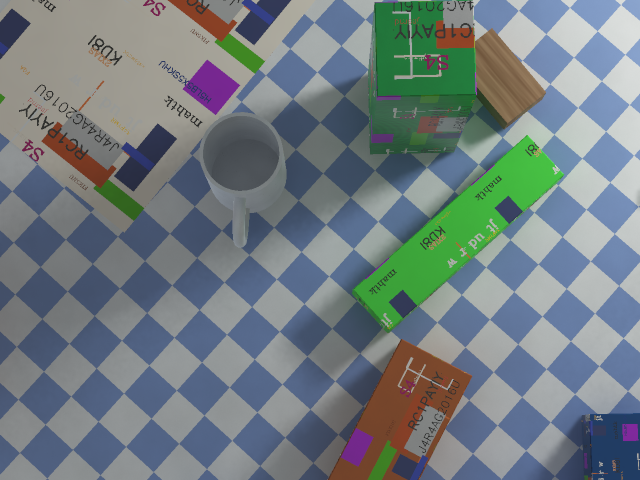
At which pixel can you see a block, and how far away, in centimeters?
(503, 81), 131.7 centimeters

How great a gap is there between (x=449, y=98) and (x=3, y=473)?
1.640 feet

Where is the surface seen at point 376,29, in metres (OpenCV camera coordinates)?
(0.041, -0.154, 1.130)

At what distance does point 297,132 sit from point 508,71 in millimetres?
189

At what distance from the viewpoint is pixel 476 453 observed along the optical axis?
1300mm

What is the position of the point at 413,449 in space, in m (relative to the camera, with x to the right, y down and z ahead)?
(0.075, 0.168, 1.234)

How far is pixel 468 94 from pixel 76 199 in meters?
0.388

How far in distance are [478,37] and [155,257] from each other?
1.118ft

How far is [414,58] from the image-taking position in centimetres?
112.7

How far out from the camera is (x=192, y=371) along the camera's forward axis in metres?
1.311

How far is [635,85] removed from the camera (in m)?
1.343

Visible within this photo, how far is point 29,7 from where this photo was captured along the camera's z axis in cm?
135.7

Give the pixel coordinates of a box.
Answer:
(457, 234)

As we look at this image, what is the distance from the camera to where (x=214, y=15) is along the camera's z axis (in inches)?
53.33

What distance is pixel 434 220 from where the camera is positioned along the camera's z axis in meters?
1.292

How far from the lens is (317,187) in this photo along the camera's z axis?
1333 millimetres
